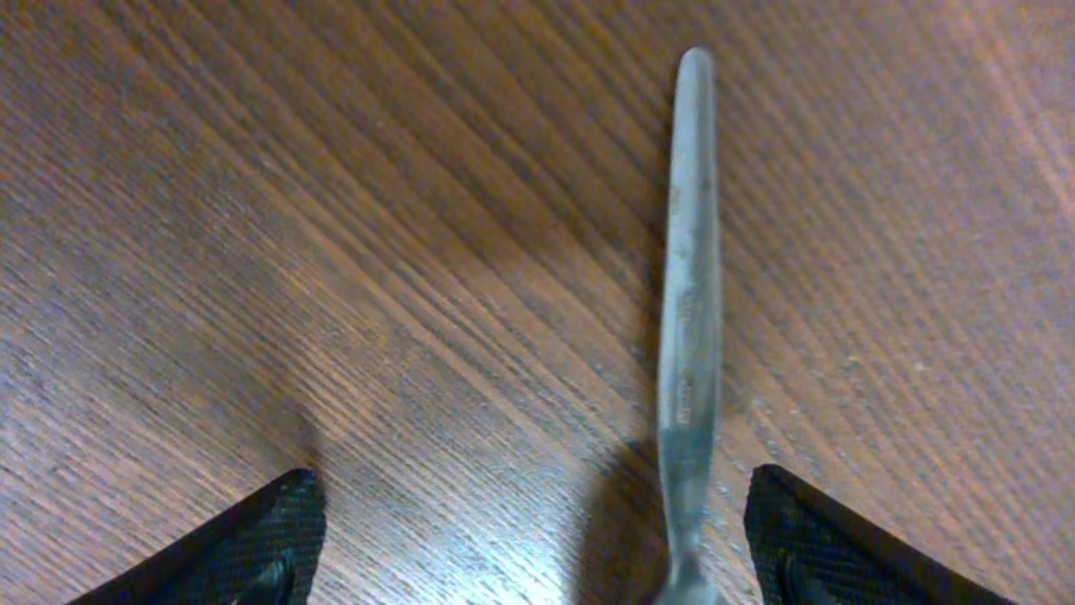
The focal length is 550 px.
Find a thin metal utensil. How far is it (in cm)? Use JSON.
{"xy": [689, 372], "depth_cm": 10.4}
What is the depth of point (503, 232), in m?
0.093
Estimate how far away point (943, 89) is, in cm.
9.8
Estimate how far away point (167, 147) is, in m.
0.083
